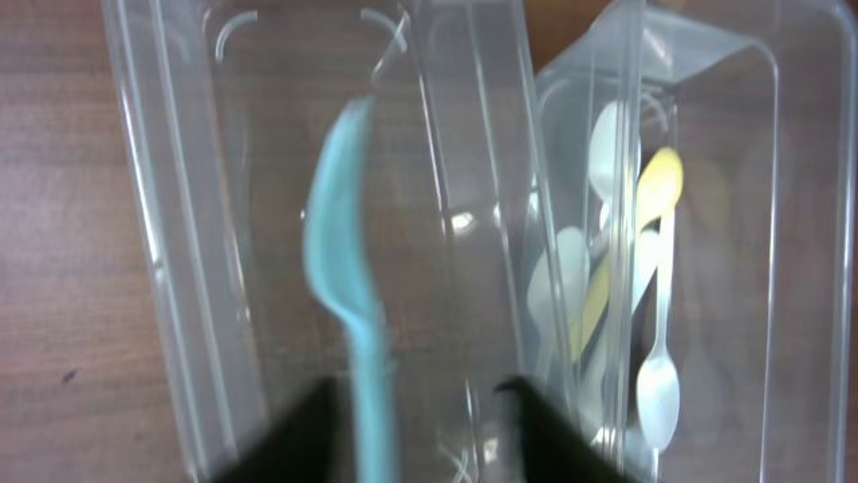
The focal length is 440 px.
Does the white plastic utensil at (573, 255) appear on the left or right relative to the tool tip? Right.
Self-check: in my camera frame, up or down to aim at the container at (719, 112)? Up.
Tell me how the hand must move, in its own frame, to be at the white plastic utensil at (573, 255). Right: 8.8 cm; down: 5.1 cm; forward: 16.4 cm.
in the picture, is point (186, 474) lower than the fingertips Yes.
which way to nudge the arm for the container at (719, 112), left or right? Right.
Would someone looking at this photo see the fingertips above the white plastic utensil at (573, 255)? No.
